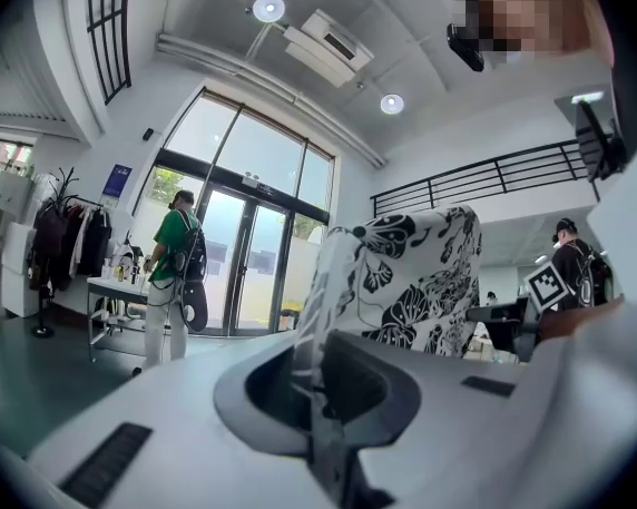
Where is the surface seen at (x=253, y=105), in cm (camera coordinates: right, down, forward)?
(-122.9, -285.6, 243.7)

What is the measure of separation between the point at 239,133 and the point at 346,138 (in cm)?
237.6

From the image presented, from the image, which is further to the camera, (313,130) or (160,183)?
(313,130)

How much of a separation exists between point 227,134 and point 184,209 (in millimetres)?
2041

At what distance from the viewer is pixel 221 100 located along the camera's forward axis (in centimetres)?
214.2

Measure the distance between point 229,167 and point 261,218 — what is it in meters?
1.007

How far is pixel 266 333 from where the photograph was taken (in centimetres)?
262.2

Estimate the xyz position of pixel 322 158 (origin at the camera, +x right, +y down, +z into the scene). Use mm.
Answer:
(104, -2277, 3670)

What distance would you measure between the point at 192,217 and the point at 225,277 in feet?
4.259

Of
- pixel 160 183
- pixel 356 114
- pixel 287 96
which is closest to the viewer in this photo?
pixel 160 183

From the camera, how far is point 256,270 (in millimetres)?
2613

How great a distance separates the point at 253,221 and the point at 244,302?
1311mm

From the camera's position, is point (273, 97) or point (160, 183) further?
point (273, 97)

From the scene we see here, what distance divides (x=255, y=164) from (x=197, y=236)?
204.6 cm

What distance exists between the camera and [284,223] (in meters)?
2.976

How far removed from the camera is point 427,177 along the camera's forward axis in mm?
3161

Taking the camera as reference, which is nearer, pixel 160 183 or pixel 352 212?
pixel 160 183

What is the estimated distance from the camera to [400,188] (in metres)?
3.644

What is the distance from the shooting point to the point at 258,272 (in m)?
2.632

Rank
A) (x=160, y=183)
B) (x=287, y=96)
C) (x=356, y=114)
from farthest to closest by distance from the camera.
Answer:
1. (x=356, y=114)
2. (x=287, y=96)
3. (x=160, y=183)

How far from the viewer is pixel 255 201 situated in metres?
2.637

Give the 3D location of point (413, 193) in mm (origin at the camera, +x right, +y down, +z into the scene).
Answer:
(2154, -1365, 3399)

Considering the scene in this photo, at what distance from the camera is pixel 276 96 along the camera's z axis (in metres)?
2.443
